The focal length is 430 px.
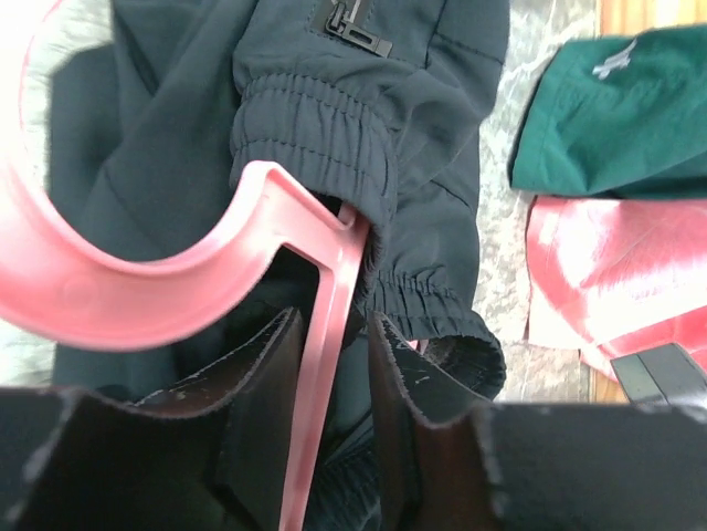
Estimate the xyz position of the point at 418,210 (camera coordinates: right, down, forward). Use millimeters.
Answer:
(30, -26, 194)

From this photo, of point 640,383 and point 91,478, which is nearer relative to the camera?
point 91,478

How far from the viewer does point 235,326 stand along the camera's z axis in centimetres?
16.8

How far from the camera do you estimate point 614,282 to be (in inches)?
11.41

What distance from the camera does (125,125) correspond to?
0.161 meters

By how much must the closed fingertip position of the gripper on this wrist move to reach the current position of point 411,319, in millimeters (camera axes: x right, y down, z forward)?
(30, 3, 25)

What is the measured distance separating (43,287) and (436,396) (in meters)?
0.070

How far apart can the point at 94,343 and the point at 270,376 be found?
1.33 inches

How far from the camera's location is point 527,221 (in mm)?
342

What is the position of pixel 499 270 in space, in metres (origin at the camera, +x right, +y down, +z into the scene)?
(0.109, 0.002, 0.319)

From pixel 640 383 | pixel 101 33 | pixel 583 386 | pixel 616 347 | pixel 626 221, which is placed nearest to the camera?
pixel 640 383

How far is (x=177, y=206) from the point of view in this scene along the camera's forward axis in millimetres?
157

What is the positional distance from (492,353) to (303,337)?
0.311ft

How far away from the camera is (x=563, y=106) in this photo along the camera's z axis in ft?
1.079

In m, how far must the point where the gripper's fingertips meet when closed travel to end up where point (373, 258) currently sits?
0.025

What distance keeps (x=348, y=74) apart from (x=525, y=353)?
27.5 centimetres

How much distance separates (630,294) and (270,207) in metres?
0.273

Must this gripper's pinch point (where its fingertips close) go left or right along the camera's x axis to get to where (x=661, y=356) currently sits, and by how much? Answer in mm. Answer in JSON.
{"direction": "right", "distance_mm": 111}

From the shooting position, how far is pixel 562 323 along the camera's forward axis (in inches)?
12.66

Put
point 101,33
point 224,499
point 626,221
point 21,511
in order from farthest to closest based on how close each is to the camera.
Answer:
point 626,221 > point 101,33 > point 224,499 > point 21,511

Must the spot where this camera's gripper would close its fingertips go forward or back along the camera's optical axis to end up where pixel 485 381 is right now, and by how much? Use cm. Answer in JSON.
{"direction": "forward", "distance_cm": 4.9}

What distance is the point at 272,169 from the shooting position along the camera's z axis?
4.24 inches

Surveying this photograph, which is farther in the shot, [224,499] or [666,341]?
[666,341]

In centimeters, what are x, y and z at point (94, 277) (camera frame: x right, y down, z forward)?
(-4.7, 0.2, 7.8)

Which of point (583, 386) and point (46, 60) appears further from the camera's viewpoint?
point (583, 386)

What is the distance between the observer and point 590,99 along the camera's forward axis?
31.8 cm

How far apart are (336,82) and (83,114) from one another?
0.094 m
